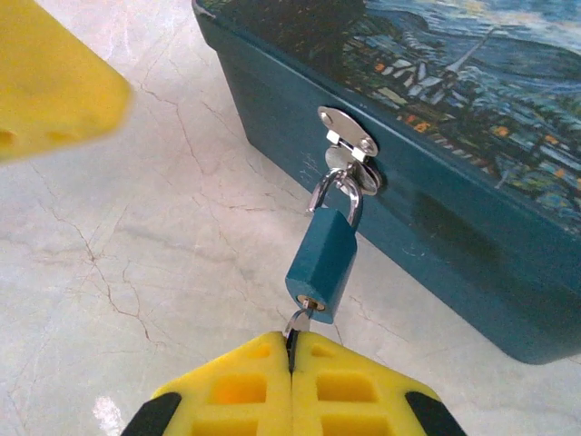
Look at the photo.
Prompt: Need the farther of the key @ (299, 323) and pixel (182, 365) from the camera.
Response: pixel (182, 365)

Prompt: Need the farther of pixel (267, 328) and pixel (487, 243) from the camera.
Response: pixel (267, 328)

Prompt: Need the farther of the tin @ (436, 191) and pixel (185, 179) from the camera.
Response: pixel (185, 179)

Prompt: What distance separates pixel (395, 29) from the camera? [millimetres] Leave out the unit.
Response: 104

Prompt: I'd like the distance from the camera to pixel (347, 159). [millimetres] Leave out the unit.
Response: 112

Prompt: From the camera, how far is pixel (336, 248)? [millimetres] Leave out the unit.
Response: 97

Prompt: How far do you reckon pixel (267, 328) is from the tin @ (436, 191)? [millimetres] Leave out the unit.
Response: 85

